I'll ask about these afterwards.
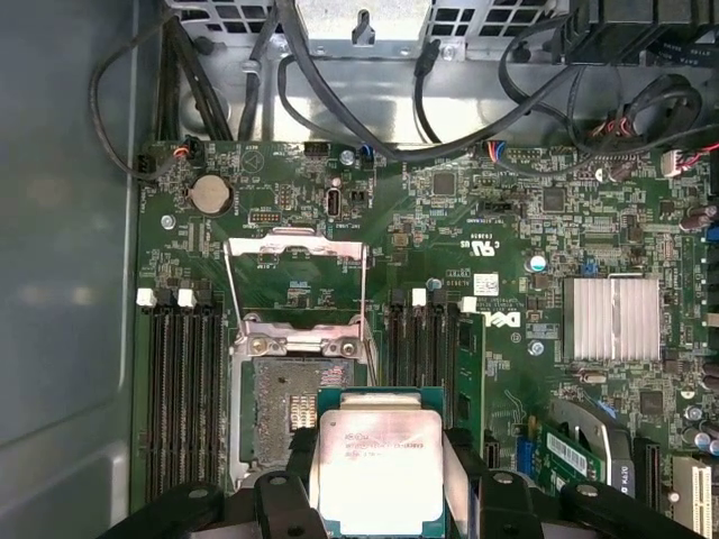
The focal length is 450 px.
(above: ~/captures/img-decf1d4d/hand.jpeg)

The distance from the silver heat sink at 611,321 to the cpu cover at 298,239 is 16.3 cm.
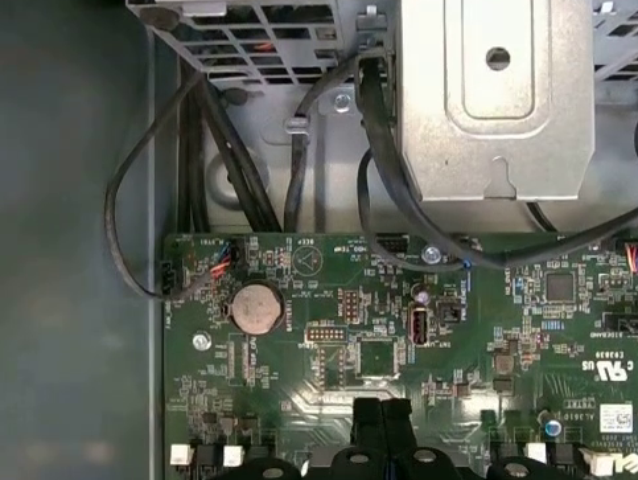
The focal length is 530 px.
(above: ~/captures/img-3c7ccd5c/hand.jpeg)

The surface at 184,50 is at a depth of 17.8 cm.
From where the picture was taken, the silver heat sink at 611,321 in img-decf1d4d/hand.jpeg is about 21.9 cm away.
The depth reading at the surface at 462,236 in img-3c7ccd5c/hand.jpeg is 21.2 cm.
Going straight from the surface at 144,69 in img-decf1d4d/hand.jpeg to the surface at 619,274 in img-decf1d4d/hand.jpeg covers 27.6 cm.
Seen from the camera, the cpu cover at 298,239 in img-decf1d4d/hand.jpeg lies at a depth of 23.3 cm.
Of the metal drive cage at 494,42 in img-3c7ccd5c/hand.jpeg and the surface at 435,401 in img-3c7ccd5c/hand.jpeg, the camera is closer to the metal drive cage at 494,42 in img-3c7ccd5c/hand.jpeg.
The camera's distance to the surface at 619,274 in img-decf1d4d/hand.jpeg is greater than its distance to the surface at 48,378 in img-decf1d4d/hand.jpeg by 5.7 cm.
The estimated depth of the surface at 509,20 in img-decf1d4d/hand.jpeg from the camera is 23.0 cm.
